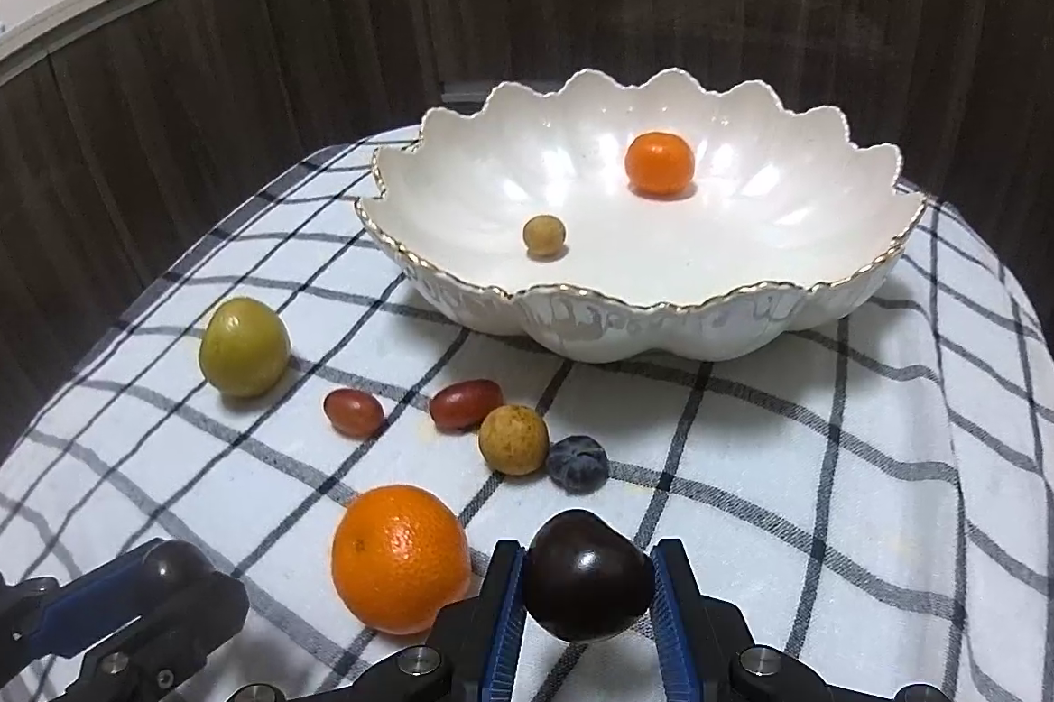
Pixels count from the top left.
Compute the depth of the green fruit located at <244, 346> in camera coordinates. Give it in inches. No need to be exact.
9 inches.

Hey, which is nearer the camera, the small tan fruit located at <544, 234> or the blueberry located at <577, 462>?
Looks like the blueberry.

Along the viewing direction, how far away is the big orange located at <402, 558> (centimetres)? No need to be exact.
The big orange located at <402, 558> sits about 15 centimetres away.

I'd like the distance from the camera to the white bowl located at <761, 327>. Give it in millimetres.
Its depth is about 182 millimetres.

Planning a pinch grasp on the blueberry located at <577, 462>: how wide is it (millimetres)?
23 millimetres or so.

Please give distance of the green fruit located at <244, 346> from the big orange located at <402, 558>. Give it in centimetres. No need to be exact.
Looks like 15 centimetres.

